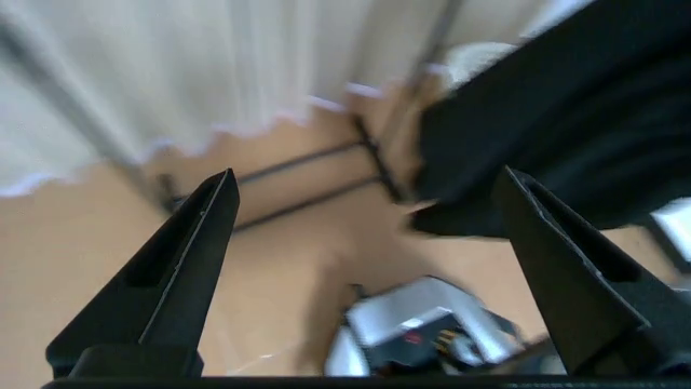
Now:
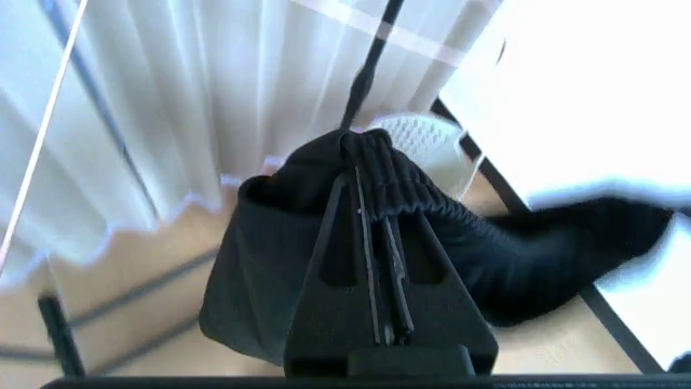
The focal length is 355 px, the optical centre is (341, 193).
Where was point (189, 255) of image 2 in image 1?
[278, 158]
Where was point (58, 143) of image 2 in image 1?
[193, 24]
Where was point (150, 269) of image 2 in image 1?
[244, 165]
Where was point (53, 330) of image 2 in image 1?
[168, 200]
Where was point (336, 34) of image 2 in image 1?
out of view
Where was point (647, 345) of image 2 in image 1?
out of view
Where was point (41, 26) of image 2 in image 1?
out of view
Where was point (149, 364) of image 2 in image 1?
[241, 241]
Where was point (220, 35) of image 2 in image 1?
out of view
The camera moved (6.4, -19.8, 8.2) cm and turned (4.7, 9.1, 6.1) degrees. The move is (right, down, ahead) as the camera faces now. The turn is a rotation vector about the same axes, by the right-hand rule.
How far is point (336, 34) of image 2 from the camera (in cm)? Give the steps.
In image 1: out of view, so can't triangulate
Depth by eye ≈ 90.3 cm
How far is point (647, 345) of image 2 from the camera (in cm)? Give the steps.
In image 1: out of view, so can't triangulate
Depth by eye ≈ 132.6 cm
